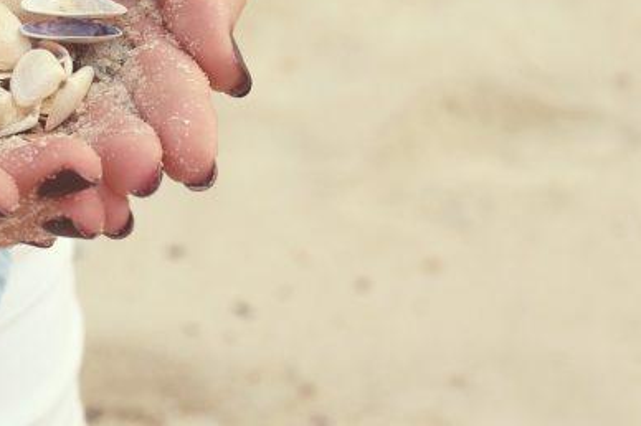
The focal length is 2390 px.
(1) How far does the camera sit from the small white shell at (73, 5)?
Solution: Its depth is about 23 in.
